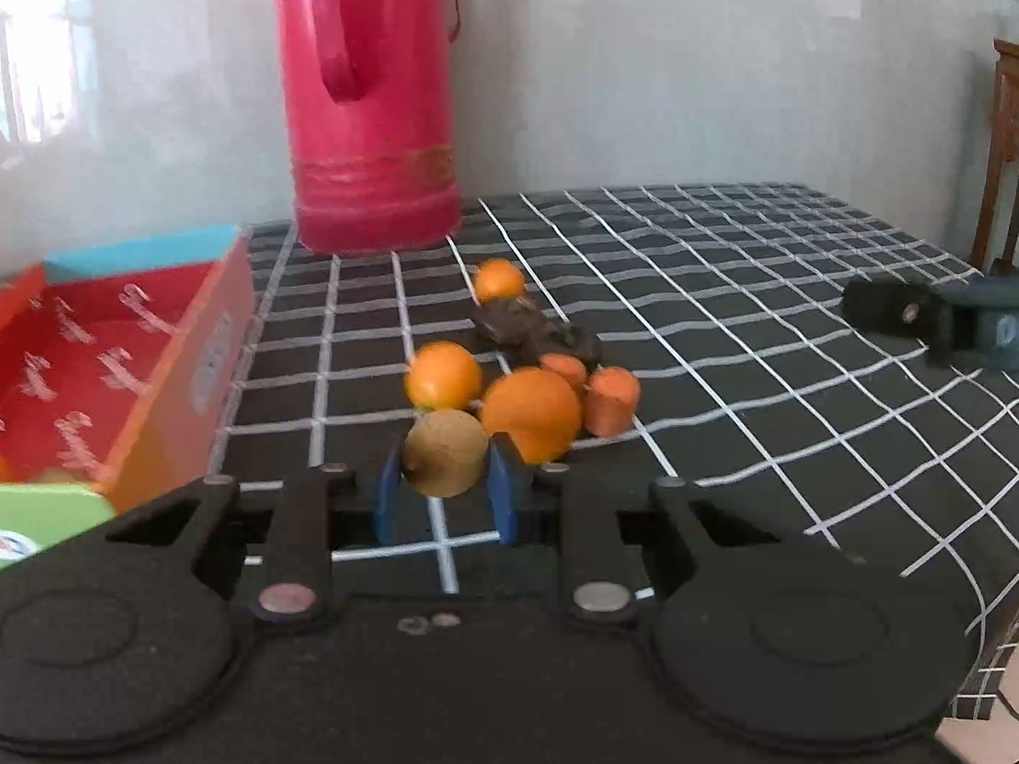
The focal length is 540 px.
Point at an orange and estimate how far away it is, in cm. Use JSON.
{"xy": [529, 403], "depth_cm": 19.8}
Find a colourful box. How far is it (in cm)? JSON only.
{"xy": [95, 368], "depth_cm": 28.3}
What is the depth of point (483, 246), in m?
0.430
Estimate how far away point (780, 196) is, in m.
0.553
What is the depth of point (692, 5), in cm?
51.0
